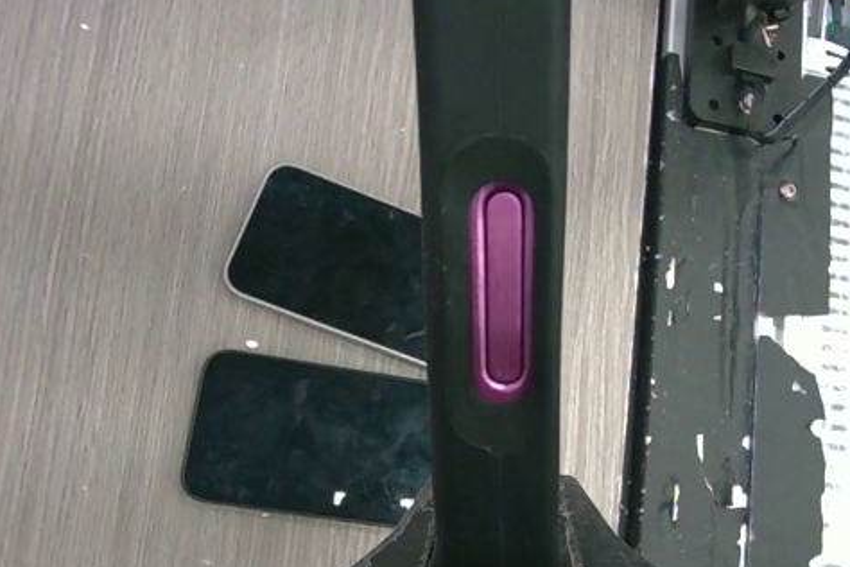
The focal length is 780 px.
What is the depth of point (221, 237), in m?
0.372
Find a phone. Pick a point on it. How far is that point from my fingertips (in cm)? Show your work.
Where the fingertips would meet: pixel (504, 485), depth ≈ 14.9 cm
Phone: pixel (307, 433), depth ≈ 36.3 cm
Forward = object depth − fingertip depth = 36.3 − 14.9 = 21.4 cm
Right of the fingertips ≈ -9.7 cm
Down from the fingertips ≈ 0.2 cm
Straight-line distance = √(forward² + right² + down²) = √(21.4² + (-9.7)² + 0.2²) = 23.5 cm
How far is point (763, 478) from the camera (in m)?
0.417
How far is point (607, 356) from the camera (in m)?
0.409
